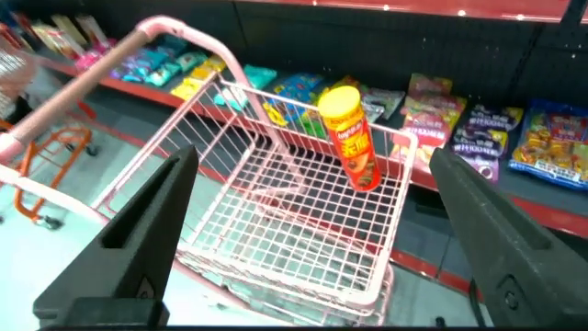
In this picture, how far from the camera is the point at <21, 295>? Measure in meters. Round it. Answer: 1.6
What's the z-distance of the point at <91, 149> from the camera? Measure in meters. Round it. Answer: 2.1
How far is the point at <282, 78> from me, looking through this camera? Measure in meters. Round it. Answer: 1.0
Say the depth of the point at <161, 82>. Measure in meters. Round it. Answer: 1.2
